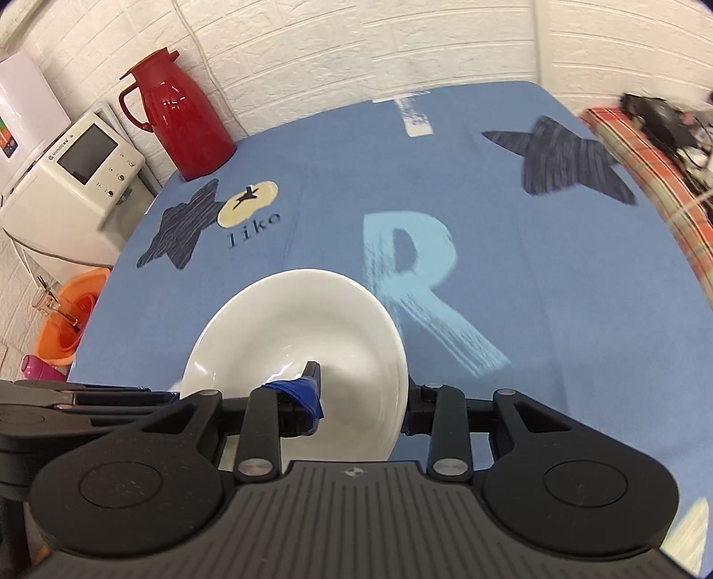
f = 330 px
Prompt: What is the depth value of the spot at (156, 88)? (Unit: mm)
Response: Approximately 461 mm.

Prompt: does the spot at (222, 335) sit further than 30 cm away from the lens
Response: nope

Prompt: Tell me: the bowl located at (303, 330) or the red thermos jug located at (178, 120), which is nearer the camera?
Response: The bowl.

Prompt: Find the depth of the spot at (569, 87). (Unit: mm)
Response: Around 514 mm.

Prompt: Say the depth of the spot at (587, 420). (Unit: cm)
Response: Maybe 18.9 cm.

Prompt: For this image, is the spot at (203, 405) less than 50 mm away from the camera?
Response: nope

